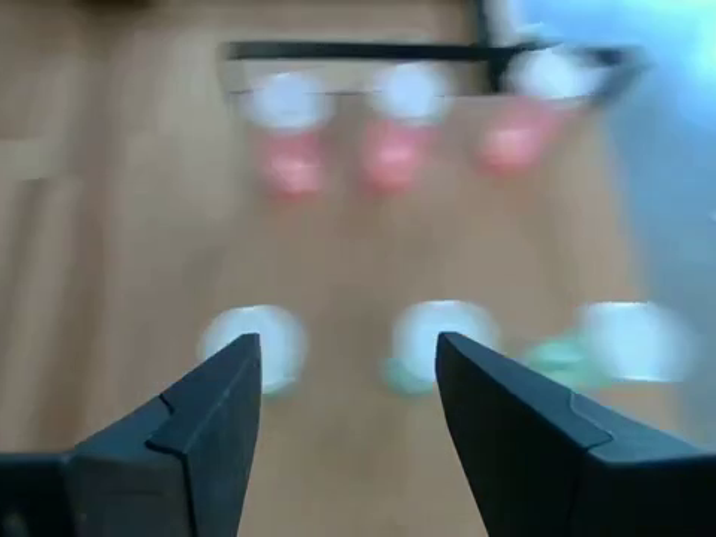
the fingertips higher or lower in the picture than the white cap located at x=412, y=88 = lower
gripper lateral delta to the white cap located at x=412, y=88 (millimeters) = right by 29
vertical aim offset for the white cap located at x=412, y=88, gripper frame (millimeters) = up by 55
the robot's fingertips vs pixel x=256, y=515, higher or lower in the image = higher
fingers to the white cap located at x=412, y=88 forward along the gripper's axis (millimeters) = 107
